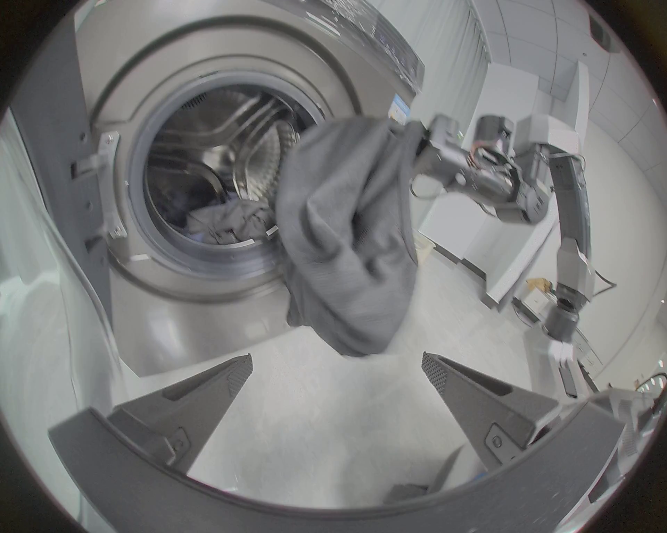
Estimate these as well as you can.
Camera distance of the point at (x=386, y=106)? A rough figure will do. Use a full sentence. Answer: The point at (x=386, y=106) lies at roughly 266 millimeters from the camera.
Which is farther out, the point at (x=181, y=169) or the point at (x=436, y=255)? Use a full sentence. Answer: Comparing how far the point at (x=181, y=169) and the point at (x=436, y=255) are from the camera, the farther is the point at (x=436, y=255).
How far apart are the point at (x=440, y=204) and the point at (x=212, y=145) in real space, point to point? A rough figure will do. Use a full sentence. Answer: The distance from the point at (x=440, y=204) to the point at (x=212, y=145) is 2474 millimeters.
